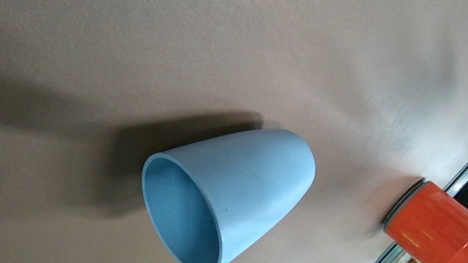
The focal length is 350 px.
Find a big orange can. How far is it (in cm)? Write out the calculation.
Location: (434, 228)
Endpoints: (416, 257), (460, 204)
Apparent size = √((460 − 416)² + (257 − 204)²) = 69 px
Physical size ≈ 17.0 cm
Depth = focal length × physical size / apparent size = 350 × 17.0 / 69 = 86.2 cm
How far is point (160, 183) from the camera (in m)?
0.226
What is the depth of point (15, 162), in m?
0.162
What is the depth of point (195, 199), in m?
0.248
